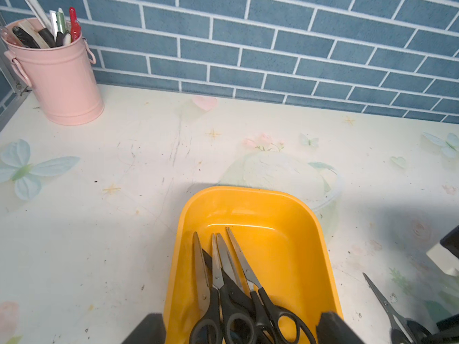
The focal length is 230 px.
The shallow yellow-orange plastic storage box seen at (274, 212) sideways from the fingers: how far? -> Right 4.7 centimeters
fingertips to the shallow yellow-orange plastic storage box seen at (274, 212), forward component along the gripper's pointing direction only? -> 20.3 centimeters
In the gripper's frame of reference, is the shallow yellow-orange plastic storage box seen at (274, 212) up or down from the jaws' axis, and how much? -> Down 8.5 centimeters
